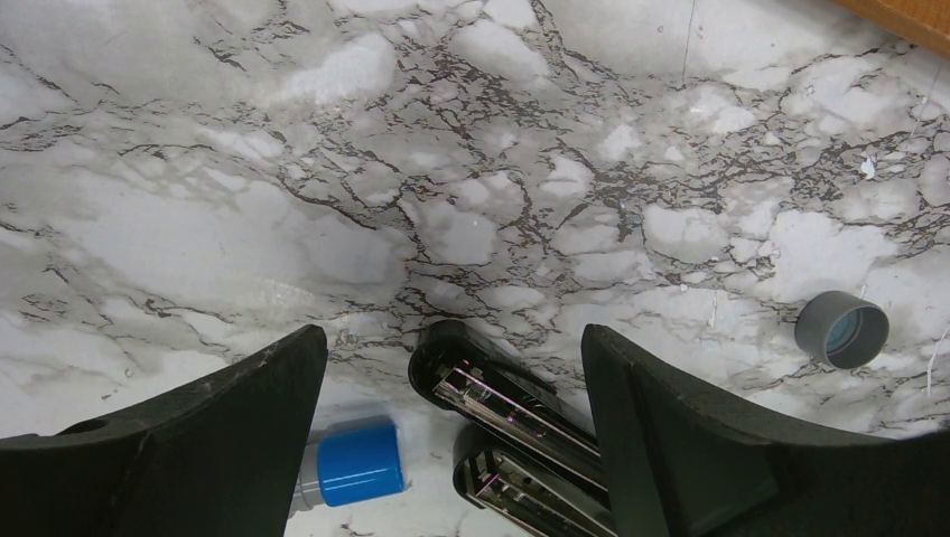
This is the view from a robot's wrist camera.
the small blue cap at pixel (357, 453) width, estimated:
3.1 cm
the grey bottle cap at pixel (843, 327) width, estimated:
3.7 cm
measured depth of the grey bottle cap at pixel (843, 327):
22.2 cm
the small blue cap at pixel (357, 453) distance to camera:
18.8 cm
